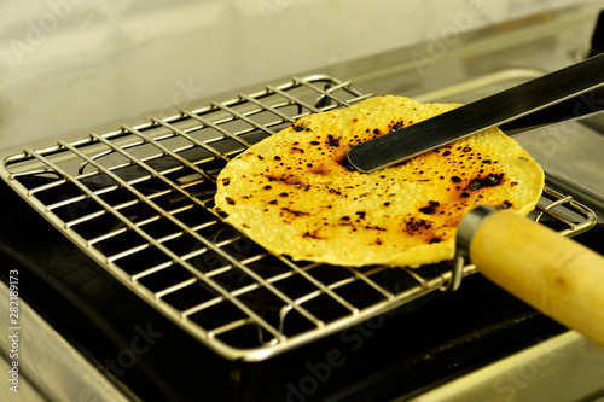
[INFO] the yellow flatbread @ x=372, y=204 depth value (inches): 18.9
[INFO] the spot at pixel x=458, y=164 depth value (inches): 19.8
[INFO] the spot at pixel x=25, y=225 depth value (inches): 20.4
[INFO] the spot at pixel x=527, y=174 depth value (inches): 19.2
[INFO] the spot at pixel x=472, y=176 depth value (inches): 19.5
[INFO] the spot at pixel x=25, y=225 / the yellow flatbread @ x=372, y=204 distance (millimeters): 155
